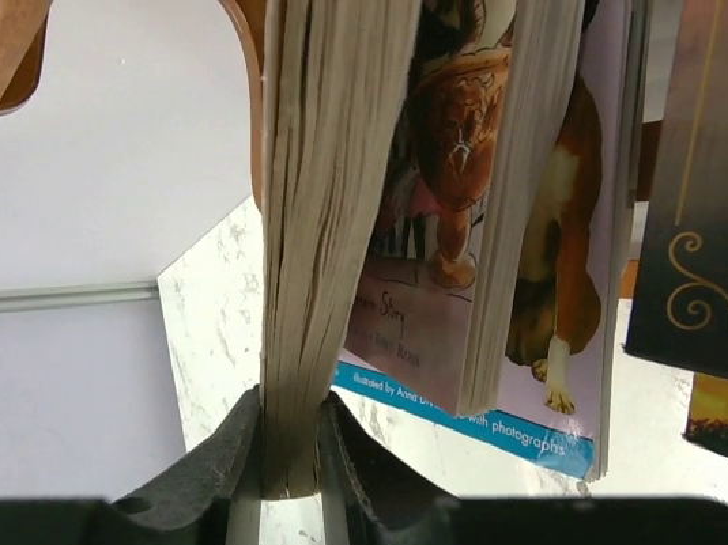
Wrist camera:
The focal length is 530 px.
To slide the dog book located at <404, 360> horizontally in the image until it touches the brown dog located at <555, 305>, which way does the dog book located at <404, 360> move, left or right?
Right.
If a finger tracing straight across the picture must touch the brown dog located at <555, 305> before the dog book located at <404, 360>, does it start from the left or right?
Right.
